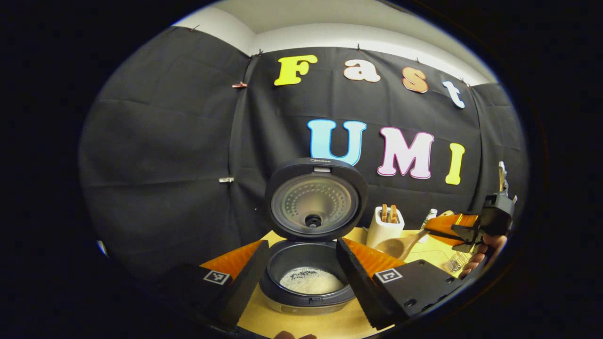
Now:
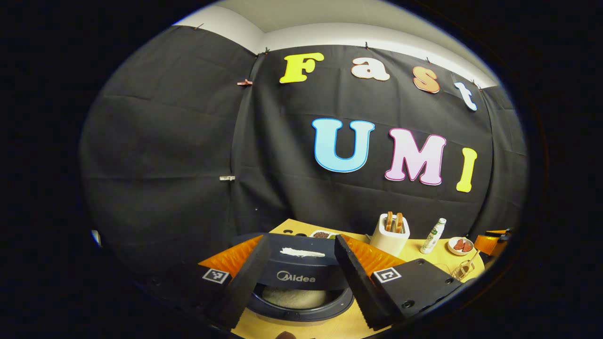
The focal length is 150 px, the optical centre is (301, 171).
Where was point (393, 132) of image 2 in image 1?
[383, 130]
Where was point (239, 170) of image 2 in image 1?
[237, 172]
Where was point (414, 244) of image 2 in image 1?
[409, 234]
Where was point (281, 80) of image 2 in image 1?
[275, 82]
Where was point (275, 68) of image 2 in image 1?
[269, 71]
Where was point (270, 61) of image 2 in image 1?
[264, 63]
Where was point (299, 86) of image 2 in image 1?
[294, 89]
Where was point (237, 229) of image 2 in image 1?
[238, 229]
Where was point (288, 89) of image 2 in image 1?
[282, 92]
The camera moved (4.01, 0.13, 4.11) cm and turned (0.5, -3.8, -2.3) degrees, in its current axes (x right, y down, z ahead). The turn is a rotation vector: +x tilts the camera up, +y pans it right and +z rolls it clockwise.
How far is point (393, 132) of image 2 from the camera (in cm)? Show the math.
Same point in image 1: (383, 130)
Lens distortion: too large to triangulate
Depth ≈ 65.8 cm
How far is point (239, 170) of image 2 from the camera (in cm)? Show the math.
Same point in image 1: (237, 172)
Lens distortion: small
Corrected for the turn = (237, 172) rotated by (-0.5, 3.8, 2.3) degrees = (248, 171)
Disparity in x = 248 − 239 = 9 px, too small to triangulate
Depth ≈ 90.1 cm
